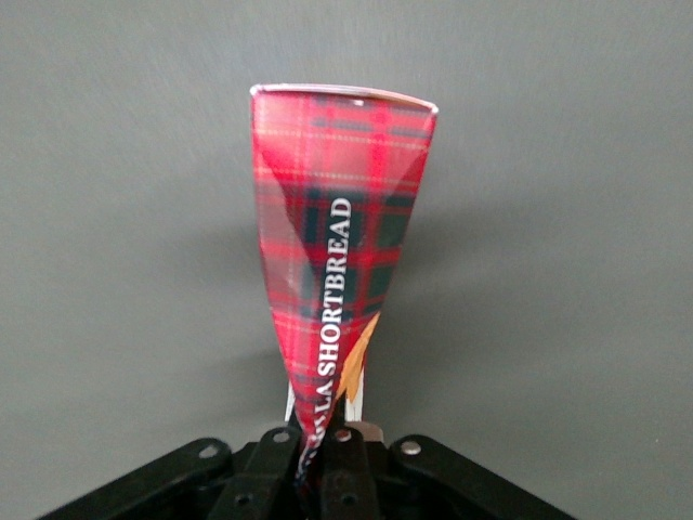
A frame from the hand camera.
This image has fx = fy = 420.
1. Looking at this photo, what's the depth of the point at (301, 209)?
That's 9.4 centimeters.
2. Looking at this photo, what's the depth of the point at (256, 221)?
That's 21.2 centimeters.
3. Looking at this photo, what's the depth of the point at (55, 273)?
That's 21.6 centimeters.
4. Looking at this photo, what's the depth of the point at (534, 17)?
That's 19.3 centimeters.
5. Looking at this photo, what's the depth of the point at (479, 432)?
That's 25.2 centimeters.
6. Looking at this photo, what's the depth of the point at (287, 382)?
That's 23.8 centimeters.
